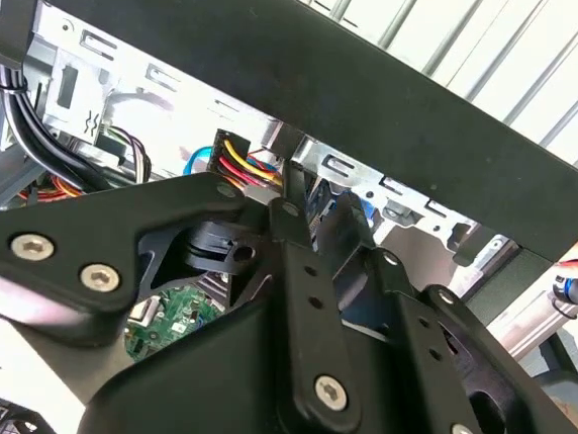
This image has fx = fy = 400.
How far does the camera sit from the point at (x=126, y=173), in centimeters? 33.0
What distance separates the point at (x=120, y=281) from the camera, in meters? 0.070
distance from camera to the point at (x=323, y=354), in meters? 0.071
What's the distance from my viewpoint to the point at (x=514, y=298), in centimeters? 17.8
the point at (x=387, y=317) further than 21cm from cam no
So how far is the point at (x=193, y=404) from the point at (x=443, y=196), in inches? 4.8
